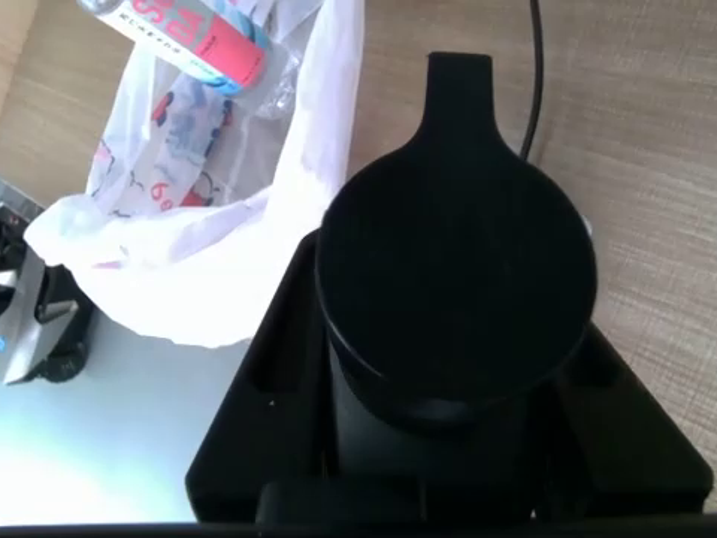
Could you estimate how far the spot at pixel x=562, y=23 is from the camera in cm? Leave out the unit.
Answer:
29.2
Could you estimate how far the spot at pixel x=710, y=363 is from the camera in cm? Leave out the unit.
Answer:
23.9
Could you estimate how far the spot at pixel x=57, y=221 is from the camera in cm? Leave out the unit.
Answer:
34.1
Could you estimate how far the spot at pixel x=643, y=156 is from the camera in cm? Leave out the unit.
Answer:
26.4
Could you estimate how far the spot at pixel x=168, y=81 is from the camera in cm? Leave out the unit.
Answer:
40.3
Could you estimate how far the spot at pixel x=177, y=138 is from the camera in cm? Leave out the unit.
Answer:
42.1
